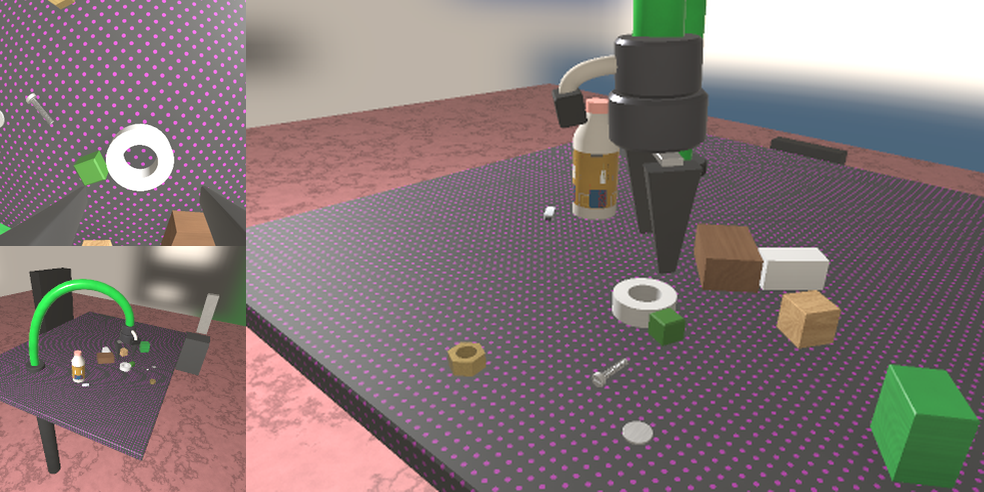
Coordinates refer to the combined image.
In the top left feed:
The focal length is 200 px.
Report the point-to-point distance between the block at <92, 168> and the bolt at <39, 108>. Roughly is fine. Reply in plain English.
Straight line: 3 inches.

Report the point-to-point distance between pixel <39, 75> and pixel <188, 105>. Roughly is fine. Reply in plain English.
Straight line: 6 inches.

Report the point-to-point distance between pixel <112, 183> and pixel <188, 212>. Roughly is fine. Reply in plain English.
Straight line: 4 inches.

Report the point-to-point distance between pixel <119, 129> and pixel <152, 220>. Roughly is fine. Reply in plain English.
Straight line: 4 inches.

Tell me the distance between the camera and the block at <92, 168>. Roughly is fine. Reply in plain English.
Around 7 inches.

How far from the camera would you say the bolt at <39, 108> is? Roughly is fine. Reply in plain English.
Estimated at 7 inches.

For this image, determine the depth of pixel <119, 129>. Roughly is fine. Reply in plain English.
Its depth is about 7 inches.

